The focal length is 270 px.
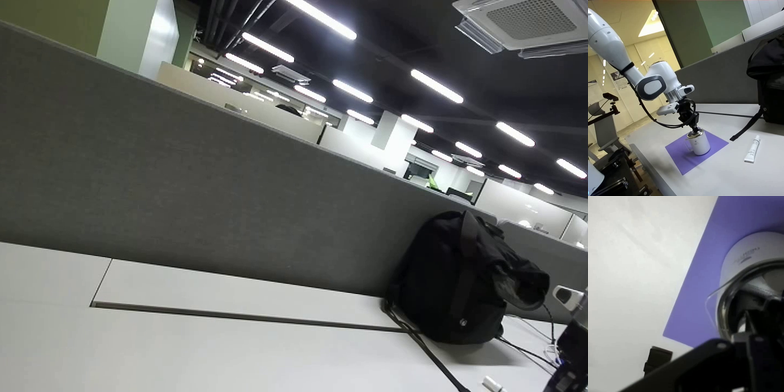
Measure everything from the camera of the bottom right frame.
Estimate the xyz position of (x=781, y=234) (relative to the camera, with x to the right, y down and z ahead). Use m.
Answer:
(0.088, -0.055, 0.243)

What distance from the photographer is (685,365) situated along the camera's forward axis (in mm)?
105

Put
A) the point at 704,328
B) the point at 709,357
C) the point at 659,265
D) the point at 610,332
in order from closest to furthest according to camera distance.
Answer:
the point at 709,357 < the point at 659,265 < the point at 704,328 < the point at 610,332

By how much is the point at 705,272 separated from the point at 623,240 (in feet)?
0.287

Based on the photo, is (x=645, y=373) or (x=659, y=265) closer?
(x=659, y=265)

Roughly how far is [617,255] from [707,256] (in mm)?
92

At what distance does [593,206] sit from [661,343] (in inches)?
6.37

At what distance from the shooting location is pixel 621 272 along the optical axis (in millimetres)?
291

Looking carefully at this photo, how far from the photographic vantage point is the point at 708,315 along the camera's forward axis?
0.967ft

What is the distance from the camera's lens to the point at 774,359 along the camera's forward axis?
0.101 meters

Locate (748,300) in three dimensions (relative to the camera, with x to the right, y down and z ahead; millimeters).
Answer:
(46, 5, 195)

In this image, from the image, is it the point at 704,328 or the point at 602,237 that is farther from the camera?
the point at 704,328

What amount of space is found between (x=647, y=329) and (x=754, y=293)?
0.527ft

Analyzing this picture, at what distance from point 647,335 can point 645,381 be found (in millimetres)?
224

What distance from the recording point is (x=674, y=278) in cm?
28.4

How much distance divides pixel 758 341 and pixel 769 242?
11.0 cm

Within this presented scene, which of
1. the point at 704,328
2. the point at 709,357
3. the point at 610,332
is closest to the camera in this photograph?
the point at 709,357

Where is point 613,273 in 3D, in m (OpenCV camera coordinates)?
(-0.075, -0.021, 0.293)

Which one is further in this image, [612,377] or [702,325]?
[612,377]

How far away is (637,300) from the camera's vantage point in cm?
30.1

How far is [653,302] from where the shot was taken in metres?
0.299

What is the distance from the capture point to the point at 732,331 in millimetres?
190

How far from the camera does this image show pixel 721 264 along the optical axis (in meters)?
0.269
